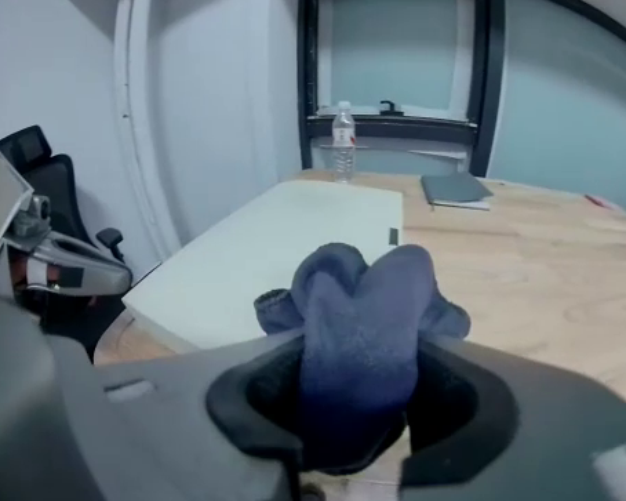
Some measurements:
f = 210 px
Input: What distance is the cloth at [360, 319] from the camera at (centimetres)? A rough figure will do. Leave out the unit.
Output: 9
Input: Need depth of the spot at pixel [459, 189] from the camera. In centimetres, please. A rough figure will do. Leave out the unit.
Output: 42
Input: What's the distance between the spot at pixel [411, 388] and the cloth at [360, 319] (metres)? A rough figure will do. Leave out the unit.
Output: 0.04
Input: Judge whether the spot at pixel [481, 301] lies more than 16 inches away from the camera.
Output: No.
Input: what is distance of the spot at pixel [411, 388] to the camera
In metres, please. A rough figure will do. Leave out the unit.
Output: 0.08
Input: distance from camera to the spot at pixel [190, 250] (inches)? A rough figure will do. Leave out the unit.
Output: 9
